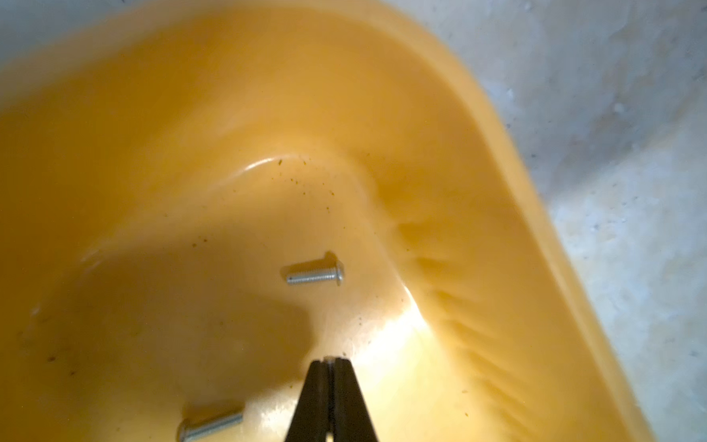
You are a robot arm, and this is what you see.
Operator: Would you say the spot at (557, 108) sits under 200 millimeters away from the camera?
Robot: Yep.
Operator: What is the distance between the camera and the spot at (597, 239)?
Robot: 147 millimeters.
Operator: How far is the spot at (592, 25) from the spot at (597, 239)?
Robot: 106 millimeters.
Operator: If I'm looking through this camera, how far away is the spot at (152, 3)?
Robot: 100 millimeters.
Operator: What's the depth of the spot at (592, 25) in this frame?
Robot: 147 millimeters.
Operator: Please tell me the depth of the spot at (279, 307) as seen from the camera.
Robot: 108 millimeters.
